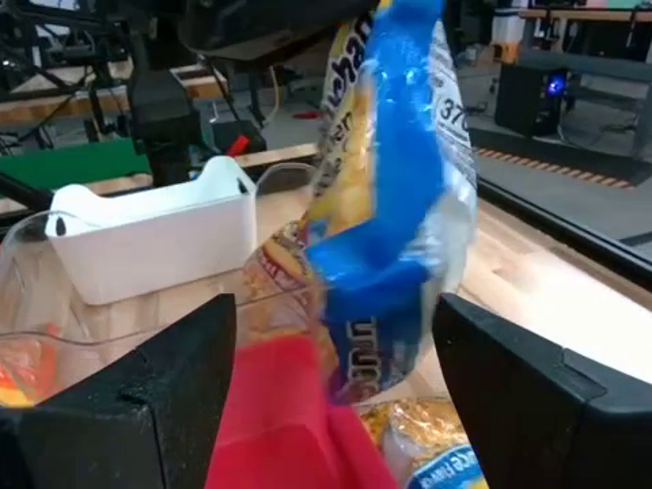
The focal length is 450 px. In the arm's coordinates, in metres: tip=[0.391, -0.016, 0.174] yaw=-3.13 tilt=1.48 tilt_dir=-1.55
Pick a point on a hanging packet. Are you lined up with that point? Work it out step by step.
Hanging packet: pixel (394, 177)
Going straight down, the gripper lands at: (344, 320)
Offset right in the picture ~ 0.015 m
Offset up in the picture ~ 0.016 m
Picture right, in the arm's axes = (cos(yaw), sin(yaw)) = (cos(-3.13), sin(-3.13)) = (-1.000, -0.012)
Picture up, in the arm's axes = (-sin(yaw), cos(yaw)) = (0.012, -1.000)
Move = offset right * picture right + offset up * picture up = 0.015 * (-1.000, -0.012) + 0.016 * (0.012, -1.000) = (-0.015, -0.016) m
Target = tip + move = (0.391, -0.016) + (-0.015, -0.016) = (0.376, -0.032) m
Length of the move = sqrt((-0.015)**2 + (-0.016)**2) = 0.022 m
Lined up (within 0.02 m)? 0.022 >= 0.02, so no
